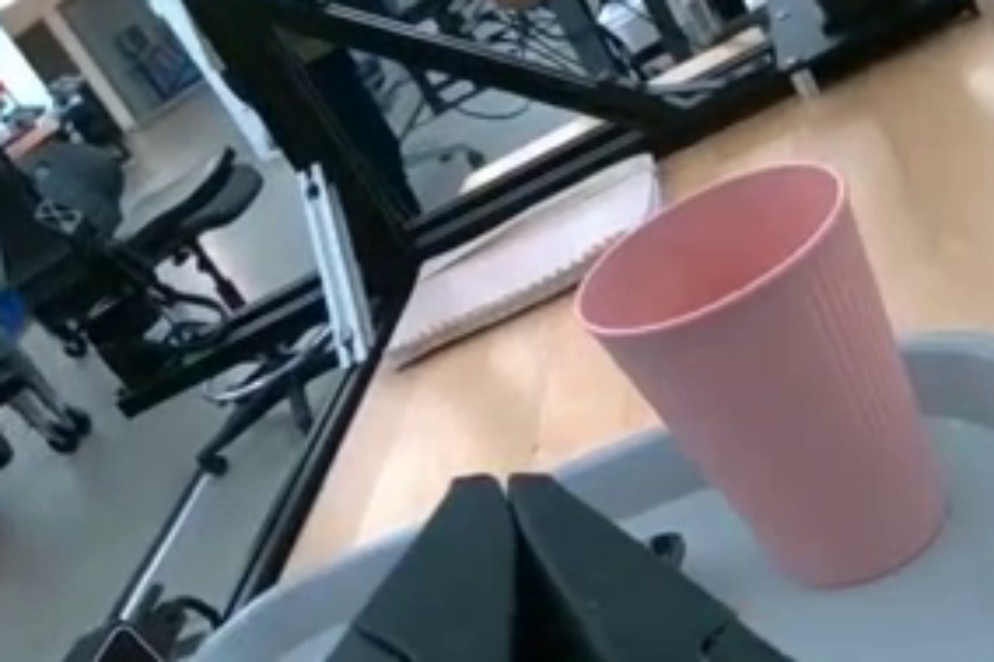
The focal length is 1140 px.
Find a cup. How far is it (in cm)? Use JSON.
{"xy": [792, 366], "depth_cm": 29.3}
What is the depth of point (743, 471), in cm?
31.9
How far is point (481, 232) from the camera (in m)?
0.80
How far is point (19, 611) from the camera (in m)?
3.25
